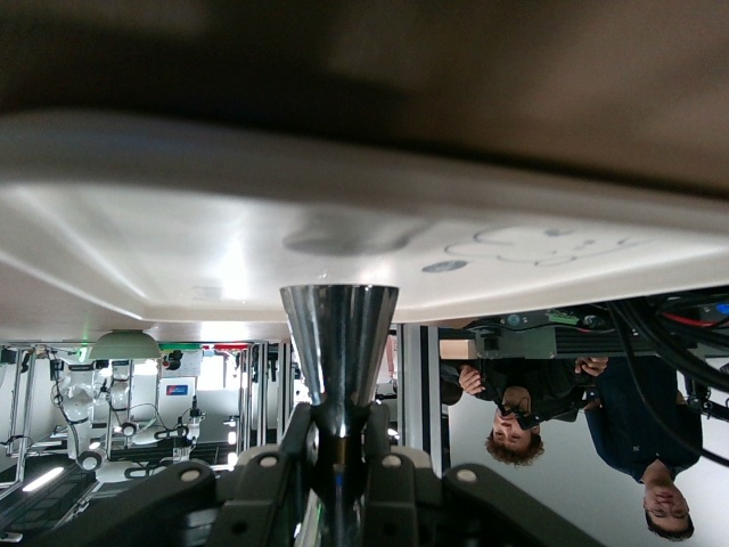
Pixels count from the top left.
What is the distance between the camera and the steel jigger at [338, 343]? (Unit: inches) Number only.
5.2
Give the depth of the spot at [203, 226] relative to the camera. (Unit: inches) Number only.
4.4
Would you say the spot at [300, 235] sits under 9 inches away from the camera? True or false?
True.
